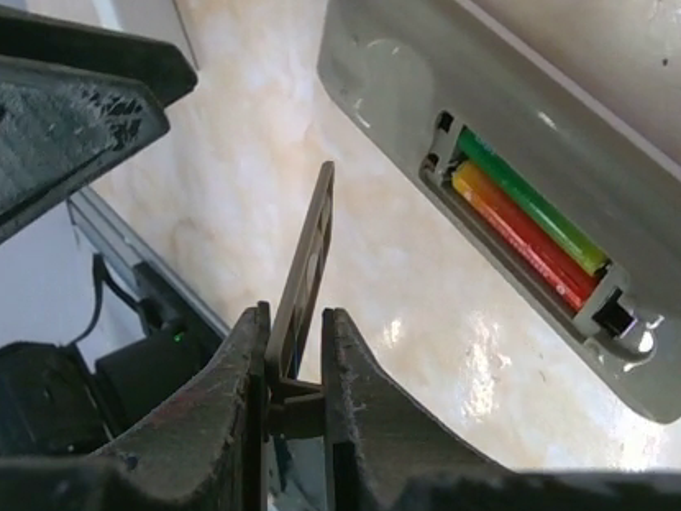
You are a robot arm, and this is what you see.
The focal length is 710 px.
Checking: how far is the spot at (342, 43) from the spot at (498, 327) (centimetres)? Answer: The direct distance between the spot at (342, 43) and the spot at (498, 327) works out to 9.4cm.
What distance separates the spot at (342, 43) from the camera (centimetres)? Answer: Measured from the camera, the spot at (342, 43) is 18.5cm away.
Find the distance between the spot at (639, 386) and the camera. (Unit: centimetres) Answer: In camera coordinates, the spot at (639, 386) has a depth of 14.6cm.
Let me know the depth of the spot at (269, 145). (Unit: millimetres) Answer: Along the camera's viewing axis, the spot at (269, 145) is 291mm out.
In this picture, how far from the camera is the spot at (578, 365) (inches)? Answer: The distance from the camera to the spot at (578, 365) is 7.5in.
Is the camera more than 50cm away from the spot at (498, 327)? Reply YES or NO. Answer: NO
